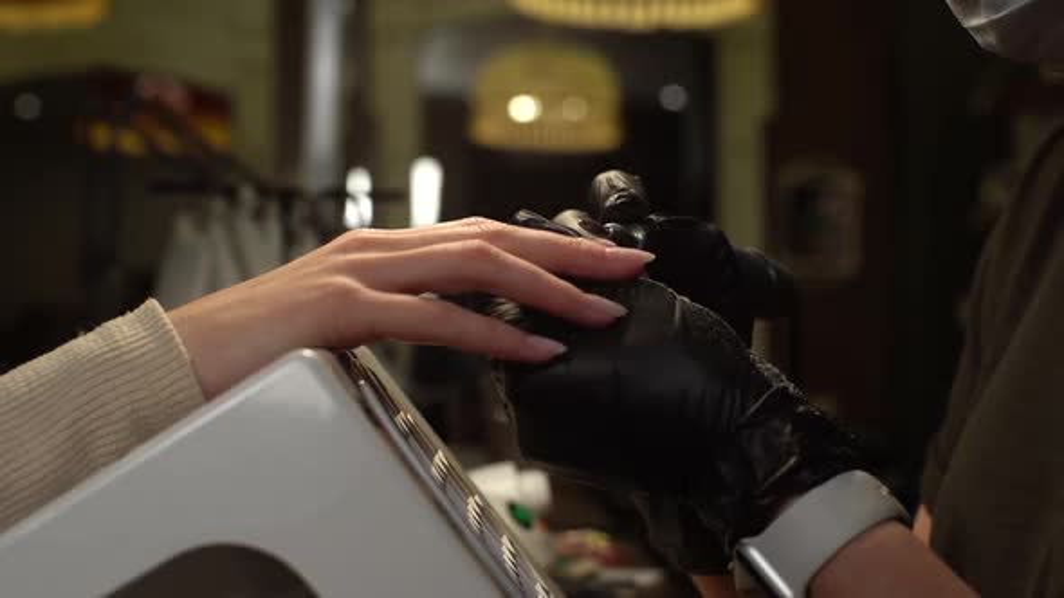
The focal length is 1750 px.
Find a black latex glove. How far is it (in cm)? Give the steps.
Location: (669, 413)
Edges: (500, 316), (853, 467)
Apparent span = √((853 − 500)² + (467 − 316)²) = 384 px
Actual span ≈ 16.0 cm
Distance = focal length × actual span / apparent span = 1750 × 16.0 / 384 = 72.9 cm
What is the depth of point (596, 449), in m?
0.725
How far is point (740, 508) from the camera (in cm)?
72.8
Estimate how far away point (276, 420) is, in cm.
68.5
